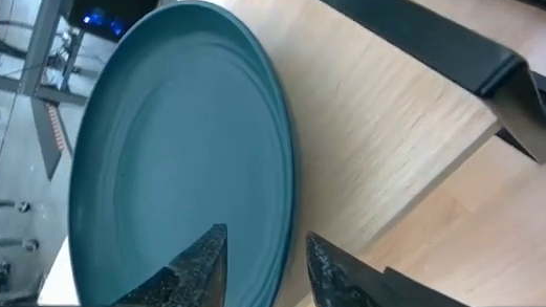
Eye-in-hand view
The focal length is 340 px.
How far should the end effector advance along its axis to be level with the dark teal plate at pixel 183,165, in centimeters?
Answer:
9.2 centimeters.
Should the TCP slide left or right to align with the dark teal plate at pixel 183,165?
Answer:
Left.
